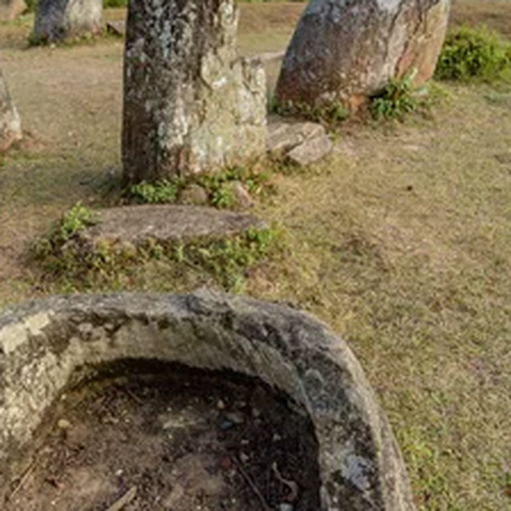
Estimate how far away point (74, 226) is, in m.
4.49
